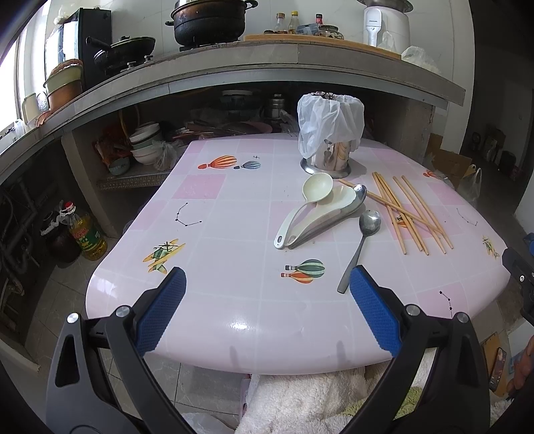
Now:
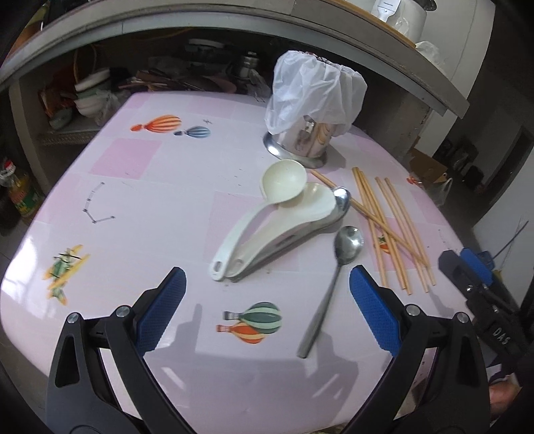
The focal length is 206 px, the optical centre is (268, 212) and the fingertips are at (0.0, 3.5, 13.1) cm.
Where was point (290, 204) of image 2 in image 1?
[325, 201]
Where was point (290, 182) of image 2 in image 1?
[322, 188]
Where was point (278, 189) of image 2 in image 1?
[314, 193]
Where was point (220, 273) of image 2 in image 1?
[281, 243]
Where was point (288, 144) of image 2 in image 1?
[319, 163]
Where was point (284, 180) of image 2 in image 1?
[317, 187]
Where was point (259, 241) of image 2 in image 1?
[304, 225]
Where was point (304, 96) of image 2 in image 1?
[320, 126]
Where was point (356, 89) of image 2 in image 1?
[355, 111]
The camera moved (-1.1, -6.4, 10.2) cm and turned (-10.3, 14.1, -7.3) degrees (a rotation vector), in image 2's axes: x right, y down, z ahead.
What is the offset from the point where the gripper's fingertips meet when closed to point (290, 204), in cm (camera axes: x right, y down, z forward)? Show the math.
In image 1: (325, 201)
Lens distortion: small
Without the rotation = (325, 201) rotated by (10.3, -14.1, 7.3) degrees = (277, 168)
Shift in y = 168 - 204 = -36 px
Pixels from centre = 168 - 212 = -44 px
Depth = (focal length * move down - pixels from centre * move ahead) / shift = (206 * (-6.4) - (-44) * 10.2) / (-36) = (-1318.4 - (-448.8)) / (-36) = -869.6 / (-36) = 24.2 cm
Right of the camera = (x - centre x) * depth / focal length = (290 - 268) * 24.2 / 206 = 2.6 cm
Down from the camera = (y - centre y) * depth / focal length = (204 - 212) * 24.2 / 206 = -0.9 cm
Offset = (right, down, depth) - fingertips = (2.6, -0.9, 24.2) - (0.0, 3.5, 13.1) = (2.6, -4.4, 11.1) cm
Would closing now pinch that exact spot? no
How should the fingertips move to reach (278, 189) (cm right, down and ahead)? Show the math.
In image 1: (314, 193)
Lens distortion: small
Without the rotation = (314, 193) rotated by (10.3, -14.1, 7.3) degrees = (268, 158)
Shift in y = 158 - 189 = -31 px
Pixels from centre = 158 - 212 = -54 px
Depth = (focal length * move down - pixels from centre * move ahead) / shift = (206 * (-6.4) - (-54) * 10.2) / (-31) = (-1318.4 - (-550.8)) / (-31) = -767.6 / (-31) = 24.8 cm
Right of the camera = (x - centre x) * depth / focal length = (278 - 268) * 24.8 / 206 = 1.2 cm
Down from the camera = (y - centre y) * depth / focal length = (189 - 212) * 24.8 / 206 = -2.8 cm
Offset = (right, down, depth) - fingertips = (1.2, -2.8, 24.8) - (0.0, 3.5, 13.1) = (1.2, -6.3, 11.7) cm
Would closing now pinch that exact spot? no
